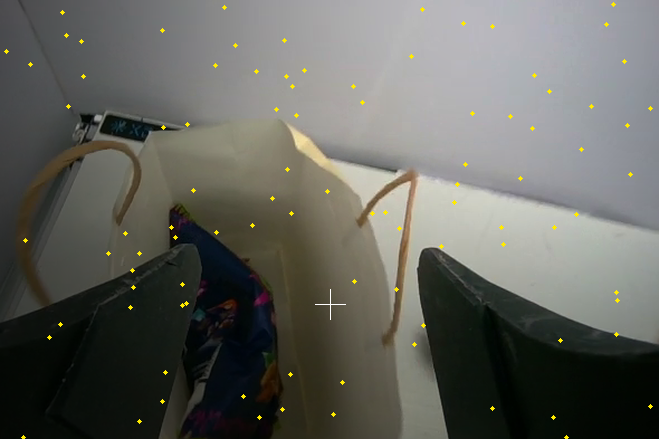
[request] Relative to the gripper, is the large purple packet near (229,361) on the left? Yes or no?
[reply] yes
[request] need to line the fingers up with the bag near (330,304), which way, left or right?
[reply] right
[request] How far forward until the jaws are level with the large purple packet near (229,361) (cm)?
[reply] 2.5 centimeters
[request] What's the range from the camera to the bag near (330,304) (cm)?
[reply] 36.5 centimeters
